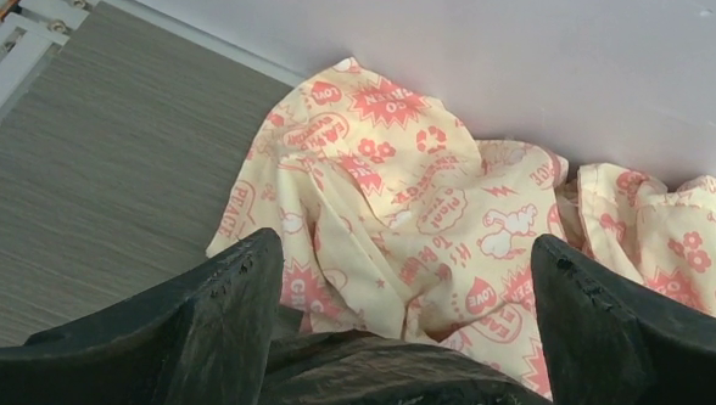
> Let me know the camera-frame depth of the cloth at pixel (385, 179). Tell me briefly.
Close to 43.9 cm.
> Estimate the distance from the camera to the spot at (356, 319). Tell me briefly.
Depth: 39.0 cm.
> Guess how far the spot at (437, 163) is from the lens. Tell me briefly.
Maybe 43.8 cm.
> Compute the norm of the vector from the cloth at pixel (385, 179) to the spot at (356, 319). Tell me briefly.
Best guess: 11.8 cm.
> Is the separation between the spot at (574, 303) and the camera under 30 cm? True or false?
True
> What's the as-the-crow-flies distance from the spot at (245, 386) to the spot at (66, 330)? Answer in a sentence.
I'd say 4.6 cm.
